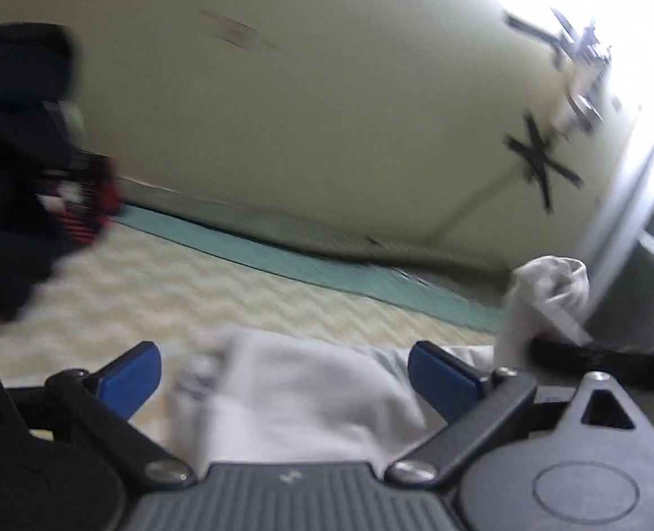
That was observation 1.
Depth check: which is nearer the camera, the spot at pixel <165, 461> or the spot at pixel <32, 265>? spot at pixel <165, 461>
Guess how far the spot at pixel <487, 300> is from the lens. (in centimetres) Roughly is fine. 58
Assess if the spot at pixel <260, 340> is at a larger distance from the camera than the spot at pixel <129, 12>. nope
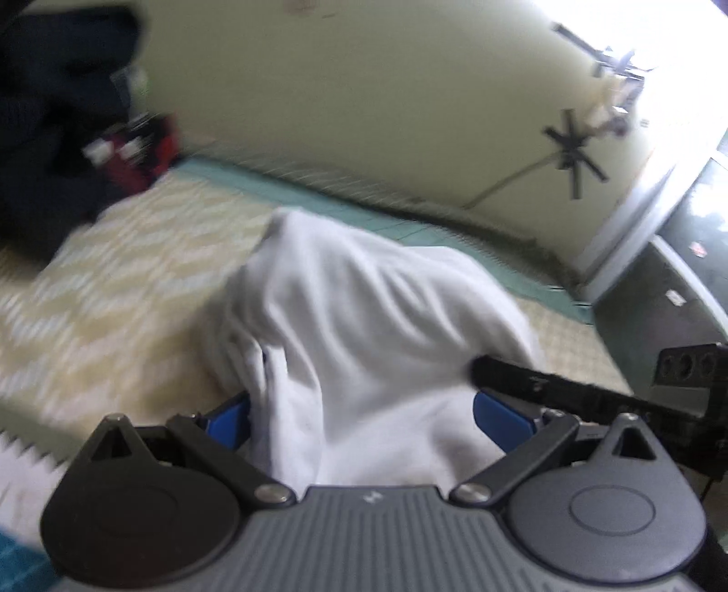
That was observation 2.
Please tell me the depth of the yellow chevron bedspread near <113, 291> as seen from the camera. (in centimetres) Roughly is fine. 16
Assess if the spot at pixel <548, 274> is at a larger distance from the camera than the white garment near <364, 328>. yep
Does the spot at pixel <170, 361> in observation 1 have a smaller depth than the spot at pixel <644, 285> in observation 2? yep
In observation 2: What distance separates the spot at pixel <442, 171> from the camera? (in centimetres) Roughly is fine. 47
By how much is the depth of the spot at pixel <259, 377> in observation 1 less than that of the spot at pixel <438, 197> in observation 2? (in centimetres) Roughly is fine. 26
